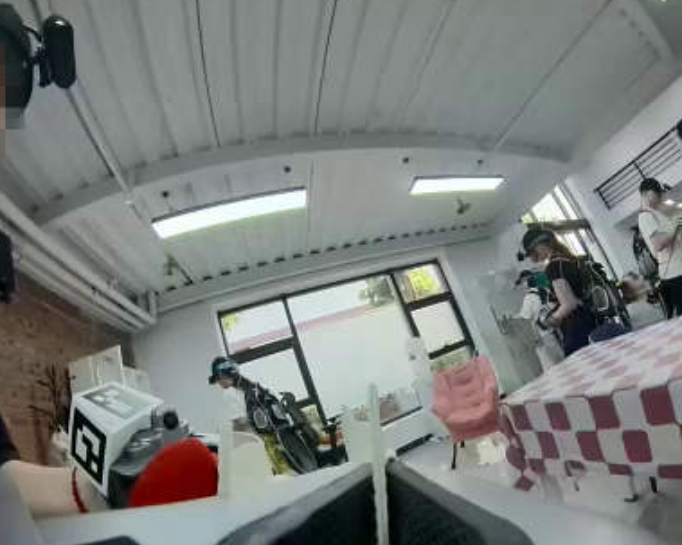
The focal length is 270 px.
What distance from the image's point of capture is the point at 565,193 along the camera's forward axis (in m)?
5.609

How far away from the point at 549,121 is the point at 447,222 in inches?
76.70

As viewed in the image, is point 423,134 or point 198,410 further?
point 198,410

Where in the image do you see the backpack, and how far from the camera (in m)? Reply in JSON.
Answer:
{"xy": [285, 432], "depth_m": 1.959}

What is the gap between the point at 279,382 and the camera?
125.63 inches

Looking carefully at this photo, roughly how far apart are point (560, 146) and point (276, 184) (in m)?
3.430

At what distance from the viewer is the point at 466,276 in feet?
12.962

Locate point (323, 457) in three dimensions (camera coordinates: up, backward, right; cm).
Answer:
(-171.2, -218.0, -22.0)

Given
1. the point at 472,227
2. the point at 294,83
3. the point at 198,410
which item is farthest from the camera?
the point at 472,227

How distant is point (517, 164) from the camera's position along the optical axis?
9.780ft

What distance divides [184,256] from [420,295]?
312.9 cm

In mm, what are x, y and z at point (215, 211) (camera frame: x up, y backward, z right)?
(455, -1944, -905)

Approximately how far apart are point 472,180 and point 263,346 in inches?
120.18

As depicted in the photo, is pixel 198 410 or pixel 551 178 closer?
pixel 198 410

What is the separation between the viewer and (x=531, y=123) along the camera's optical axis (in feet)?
7.712

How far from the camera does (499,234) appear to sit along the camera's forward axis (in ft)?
13.807

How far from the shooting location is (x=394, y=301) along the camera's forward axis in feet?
12.764

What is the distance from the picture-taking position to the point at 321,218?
299.6cm
